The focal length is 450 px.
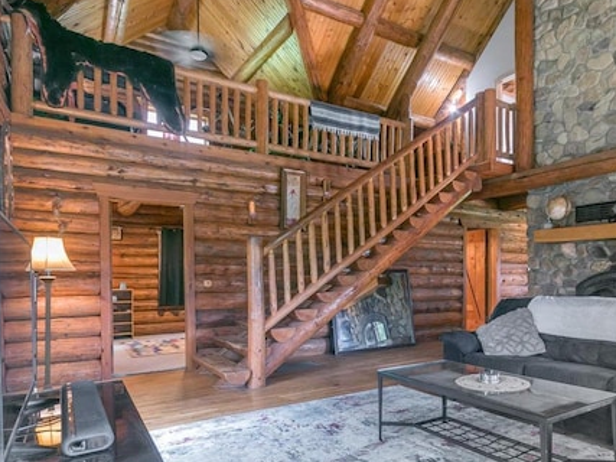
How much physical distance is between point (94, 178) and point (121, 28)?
367 cm

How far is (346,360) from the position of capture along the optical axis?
5688mm

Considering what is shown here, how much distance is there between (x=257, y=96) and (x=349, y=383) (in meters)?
3.65

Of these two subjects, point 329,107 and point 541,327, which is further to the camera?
point 329,107

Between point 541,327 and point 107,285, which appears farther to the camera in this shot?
point 107,285

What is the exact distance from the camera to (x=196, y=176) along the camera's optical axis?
18.5ft

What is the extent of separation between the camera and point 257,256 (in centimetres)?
452

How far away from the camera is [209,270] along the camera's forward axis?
5.67 meters

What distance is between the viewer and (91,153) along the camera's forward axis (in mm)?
5153

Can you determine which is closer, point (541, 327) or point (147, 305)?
point (541, 327)

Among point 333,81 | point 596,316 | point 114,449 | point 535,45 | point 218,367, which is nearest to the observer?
point 114,449

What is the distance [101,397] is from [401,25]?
23.9 feet

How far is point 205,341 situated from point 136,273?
4.29 metres

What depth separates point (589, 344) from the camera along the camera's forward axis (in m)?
3.46

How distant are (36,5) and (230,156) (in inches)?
87.6

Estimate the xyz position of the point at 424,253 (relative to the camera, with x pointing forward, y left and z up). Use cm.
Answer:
(731, -197, -38)

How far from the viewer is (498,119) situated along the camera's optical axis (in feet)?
20.0

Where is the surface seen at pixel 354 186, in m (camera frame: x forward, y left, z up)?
(5.04, -0.54, 0.48)

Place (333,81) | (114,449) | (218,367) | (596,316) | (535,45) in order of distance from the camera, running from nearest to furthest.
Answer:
(114,449), (596,316), (218,367), (535,45), (333,81)

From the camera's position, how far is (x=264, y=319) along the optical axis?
4.53 meters

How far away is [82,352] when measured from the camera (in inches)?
196

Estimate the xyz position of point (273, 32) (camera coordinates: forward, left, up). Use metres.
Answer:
(7.59, 0.51, 3.18)

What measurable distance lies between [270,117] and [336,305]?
289 centimetres
